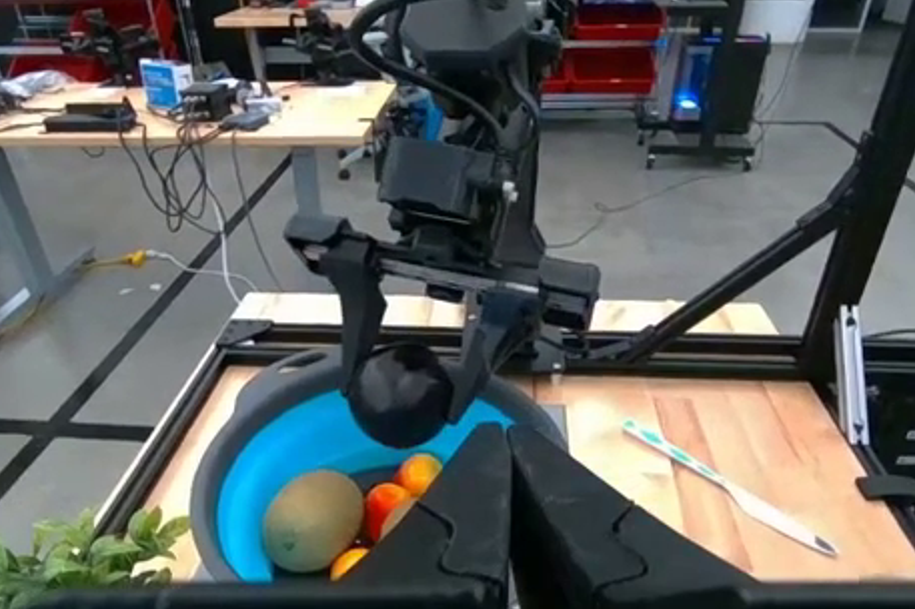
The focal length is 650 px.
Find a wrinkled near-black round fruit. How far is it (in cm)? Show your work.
Position in the image: (399, 391)
Endpoints: (349, 396), (451, 396)
Apparent size = 451 − 349 = 102 px
True size ≈ 5.5 cm
Depth = focal length × true size / apparent size = 650 × 5.5 / 102 = 35.0 cm
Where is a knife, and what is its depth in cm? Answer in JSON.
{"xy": [755, 507], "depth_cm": 62.4}
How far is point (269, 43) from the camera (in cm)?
435.9
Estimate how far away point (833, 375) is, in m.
0.76
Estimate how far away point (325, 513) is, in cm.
36.3
